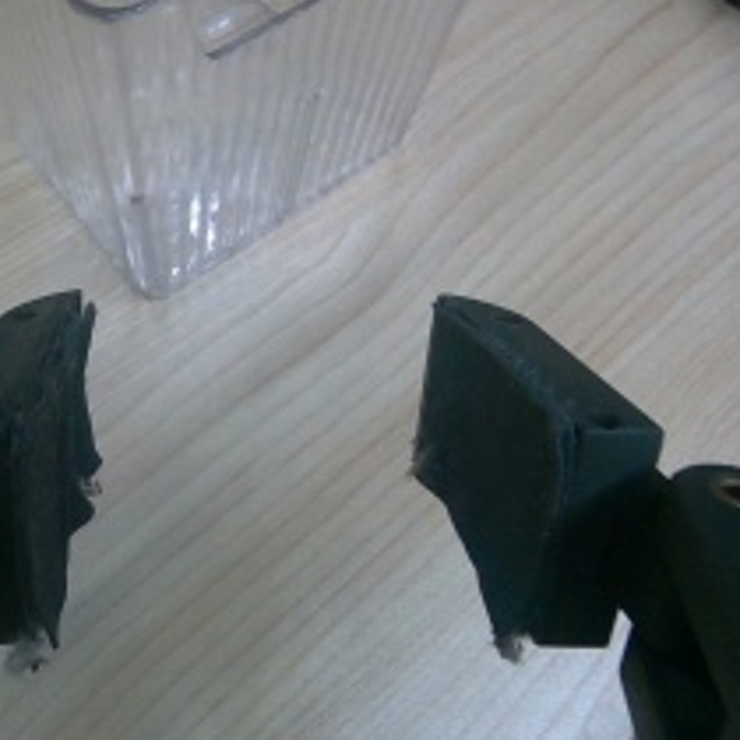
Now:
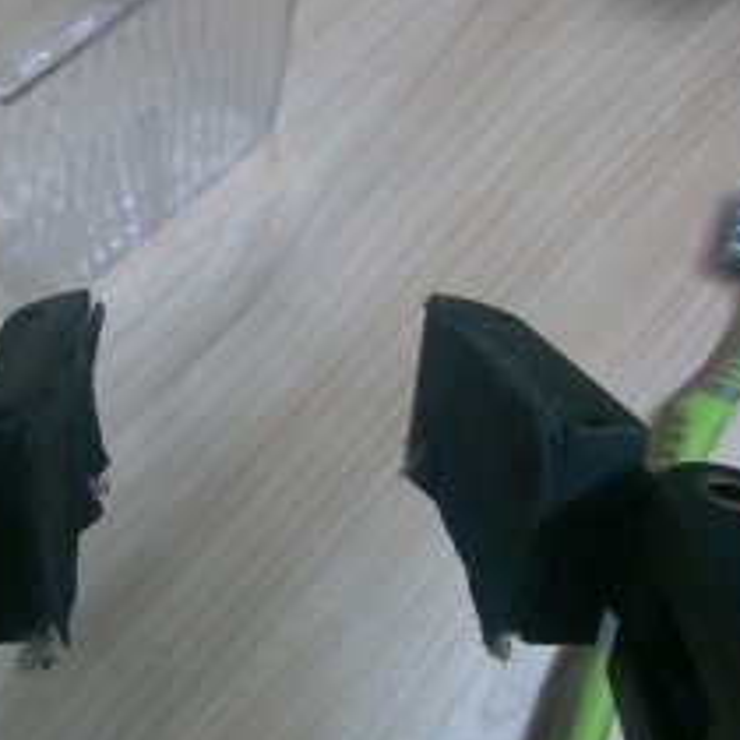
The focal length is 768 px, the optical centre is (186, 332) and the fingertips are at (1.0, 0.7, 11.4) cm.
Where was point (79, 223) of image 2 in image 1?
[221, 202]
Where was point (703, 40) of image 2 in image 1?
out of view
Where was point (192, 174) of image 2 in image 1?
[326, 172]
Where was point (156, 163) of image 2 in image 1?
[301, 154]
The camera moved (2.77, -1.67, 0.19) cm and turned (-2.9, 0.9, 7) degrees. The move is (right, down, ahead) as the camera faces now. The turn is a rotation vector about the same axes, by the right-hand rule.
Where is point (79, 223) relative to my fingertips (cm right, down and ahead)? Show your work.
In image 1: (221, 202)
Lens distortion: small
Corrected for the turn = (221, 202) rotated by (2.9, -0.9, -7) degrees = (191, 159)
Parallax in x = 191 − 79 = 112 px
Pixels from centre = 191 − 186 = 5 px
Depth = (focal length × move right − pixels from centre × move ahead) ÷ parallax = (768 × 2.77 − 5 × 0.19) ÷ 112 = (2127.36 − 0.95) ÷ 112 = 2126.41 ÷ 112 = 19.0 cm
Right of the camera = (x − centre x) × depth ÷ focal length = (79 − 186) × 19.0 ÷ 768 = -2.6 cm
Down from the camera = (y − centre y) × depth ÷ focal length = (223 − 332) × 19.0 ÷ 768 = -2.7 cm
Offset = (right, down, depth) − fingertips = (-2.6, -2.7, 19.0) − (1.0, 0.7, 11.4) = (-3.6, -3.4, 7.6) cm
Is that point where the fingertips would close? no
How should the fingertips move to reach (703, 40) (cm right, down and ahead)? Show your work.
In image 1: out of view, so can't triangulate
Depth by eye ≈ 23.8 cm
Right of the camera ≈ 16.2 cm
Down from the camera ≈ -9.2 cm
Offset = (right, down, depth) − fingertips = (16.2, -9.2, 23.8) − (1.0, 0.7, 11.4) = (15.2, -9.9, 12.4) cm
Is that point where the fingertips would close? no
